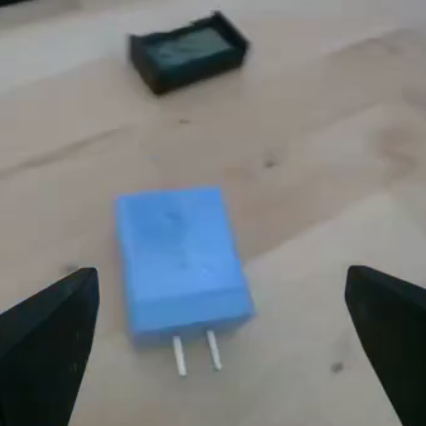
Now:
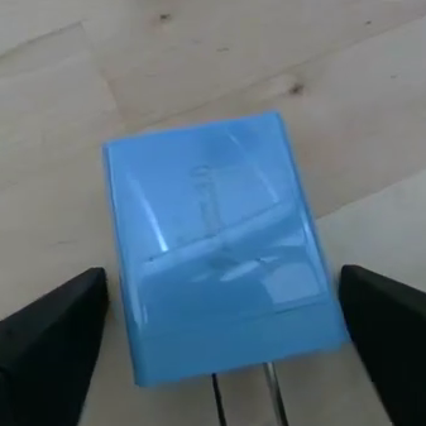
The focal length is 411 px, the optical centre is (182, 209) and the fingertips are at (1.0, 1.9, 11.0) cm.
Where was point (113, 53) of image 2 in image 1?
[153, 143]
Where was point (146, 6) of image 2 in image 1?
[169, 114]
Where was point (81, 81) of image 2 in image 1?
[134, 160]
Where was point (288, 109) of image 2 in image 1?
[264, 176]
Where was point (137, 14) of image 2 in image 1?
[165, 119]
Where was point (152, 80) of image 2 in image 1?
[180, 158]
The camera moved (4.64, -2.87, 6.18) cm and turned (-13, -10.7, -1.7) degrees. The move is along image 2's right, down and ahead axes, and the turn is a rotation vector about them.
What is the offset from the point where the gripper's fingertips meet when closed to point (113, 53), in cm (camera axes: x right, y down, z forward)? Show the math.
In image 1: (153, 143)
Lens distortion: small
Without the rotation = (153, 143) rotated by (13, 10.7, 1.7) degrees = (235, 41)
Disparity in x = 235 - 113 = 122 px
Pixels from centre = 235 - 182 = 53 px
Depth = (focal length * move right - pixels from centre * move ahead) / disparity = (411 * 4.64 - 53 * 6.18) / 122 = (1907.04 - 327.54) / 122 = 1579.5 / 122 = 12.9 cm
Right of the camera = (x - centre x) * depth / focal length = (113 - 182) * 12.9 / 411 = -2.2 cm
Down from the camera = (y - centre y) * depth / focal length = (53 - 209) * 12.9 / 411 = -4.9 cm
Offset = (right, down, depth) - fingertips = (-2.2, -4.9, 12.9) - (1.0, 1.9, 11.0) = (-3.2, -6.8, 1.9) cm
Between the fingers? no
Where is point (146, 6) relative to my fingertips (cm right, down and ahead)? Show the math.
In image 1: (169, 114)
Lens distortion: small
Without the rotation = (169, 114) rotated by (13, 10.7, 1.7) degrees = (253, 7)
Disparity in x = 253 - 146 = 107 px
Pixels from centre = 253 - 182 = 71 px
Depth = (focal length * move right - pixels from centre * move ahead) / disparity = (411 * 4.64 - 71 * 6.18) / 107 = (1907.04 - 438.78) / 107 = 1468.26 / 107 = 13.7 cm
Right of the camera = (x - centre x) * depth / focal length = (146 - 182) * 13.7 / 411 = -1.2 cm
Down from the camera = (y - centre y) * depth / focal length = (6 - 209) * 13.7 / 411 = -6.8 cm
Offset = (right, down, depth) - fingertips = (-1.2, -6.8, 13.7) - (1.0, 1.9, 11.0) = (-2.2, -8.7, 2.7) cm
Between the fingers? no
